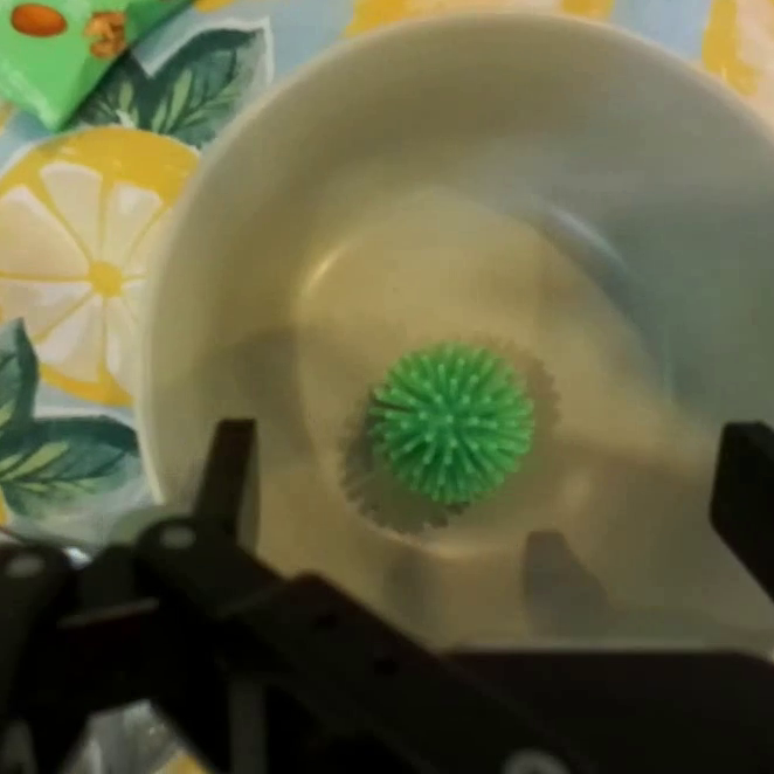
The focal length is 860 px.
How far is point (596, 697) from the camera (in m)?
0.088
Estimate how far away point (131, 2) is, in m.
0.223
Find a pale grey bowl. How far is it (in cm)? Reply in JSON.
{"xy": [515, 60], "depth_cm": 18.4}
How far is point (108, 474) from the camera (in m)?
0.226
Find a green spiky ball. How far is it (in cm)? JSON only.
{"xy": [453, 423], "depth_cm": 19.8}
